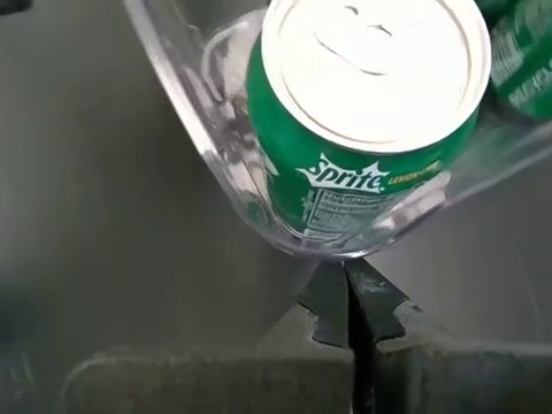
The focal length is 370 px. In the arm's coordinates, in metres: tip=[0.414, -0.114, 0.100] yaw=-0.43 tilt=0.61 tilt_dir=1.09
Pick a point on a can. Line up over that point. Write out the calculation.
Can: pixel (366, 91)
Where the gripper would land: (310, 285)
Offset right in the picture ≈ 0.004 m
Offset up in the picture ≈ 0.035 m
Picture right, in the arm's axes = (cos(yaw), sin(yaw)) = (cos(-0.43), sin(-0.43)) = (0.909, -0.417)
Picture up, in the arm's axes = (-sin(yaw), cos(yaw)) = (0.417, 0.909)
Move = offset right × picture right + offset up × picture up = 0.004 × (0.909, -0.417) + 0.035 × (0.417, 0.909) = (0.018, 0.030) m
New position = tip + move = (0.414, -0.114) + (0.018, 0.030) = (0.432, -0.084) m
Distance to move = √(0.018² + 0.030²) = 0.035 m
Lined up before the move (within 0.02 m)? 0.035 ≥ 0.02, so no
